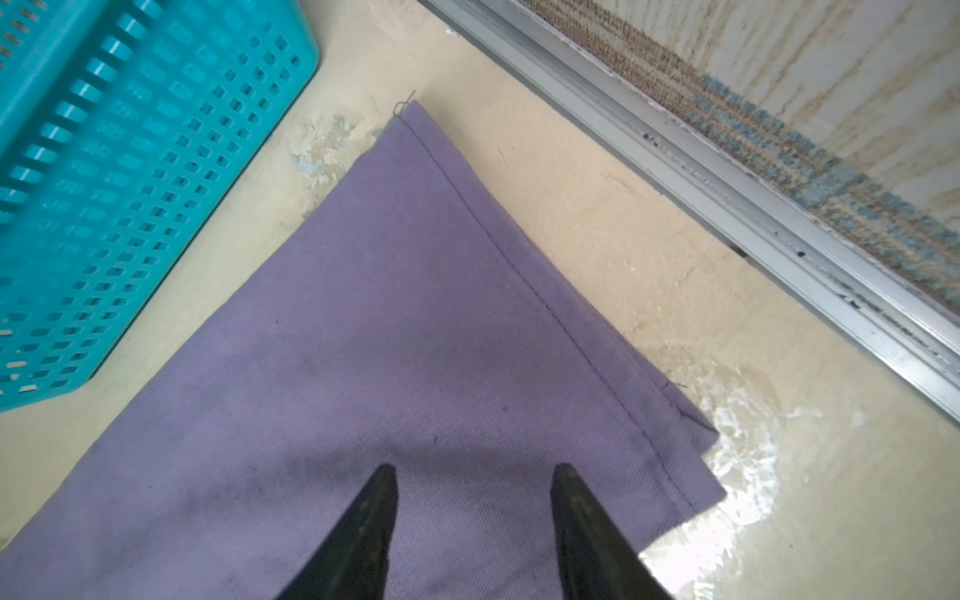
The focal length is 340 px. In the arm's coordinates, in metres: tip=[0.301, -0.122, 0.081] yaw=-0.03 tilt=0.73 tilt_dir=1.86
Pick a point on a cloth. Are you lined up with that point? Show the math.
Cloth: at (408, 344)
Spot straight below the gripper: (512, 448)
Error right in the picture: about -0.052 m
Error up in the picture: about 0.044 m
Picture right, in the arm's axes = (cos(yaw), sin(yaw)) = (cos(-0.03), sin(-0.03)) = (1.000, -0.030)
Picture up, in the arm's axes = (-sin(yaw), cos(yaw)) = (0.030, 1.000)
Move = error right * picture right + error up * picture up = -0.052 * (1.000, -0.030) + 0.044 * (0.030, 1.000) = (-0.051, 0.046) m
New position = tip + move = (0.301, -0.122) + (-0.051, 0.046) = (0.250, -0.076) m
Length of the move = sqrt((-0.051)^2 + 0.046^2) = 0.069 m
Lined up (within 0.02 m)? 0.069 >= 0.02, so no
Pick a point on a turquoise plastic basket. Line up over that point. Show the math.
Turquoise plastic basket: at (148, 92)
Spot straight below the gripper: (512, 448)
Error right in the picture: about -0.158 m
Error up in the picture: about 0.149 m
Picture right, in the arm's axes = (cos(yaw), sin(yaw)) = (cos(-0.03), sin(-0.03)) = (1.000, -0.030)
Picture up, in the arm's axes = (-sin(yaw), cos(yaw)) = (0.030, 1.000)
Move = error right * picture right + error up * picture up = -0.158 * (1.000, -0.030) + 0.149 * (0.030, 1.000) = (-0.154, 0.154) m
New position = tip + move = (0.301, -0.122) + (-0.154, 0.154) = (0.147, 0.032) m
Length of the move = sqrt((-0.154)^2 + 0.154^2) = 0.218 m
Lined up to begin with (within 0.02 m)? 0.218 >= 0.02, so no
